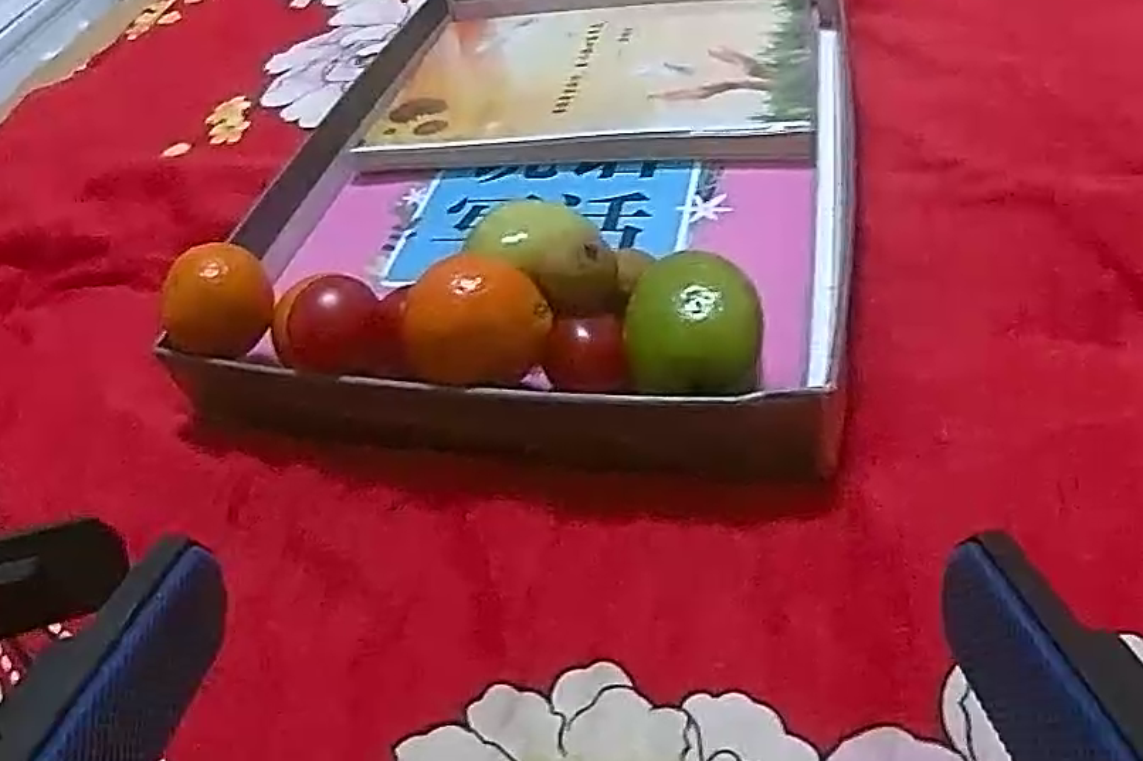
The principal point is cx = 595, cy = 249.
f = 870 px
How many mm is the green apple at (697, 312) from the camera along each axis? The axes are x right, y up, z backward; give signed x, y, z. (28, -6, -229)
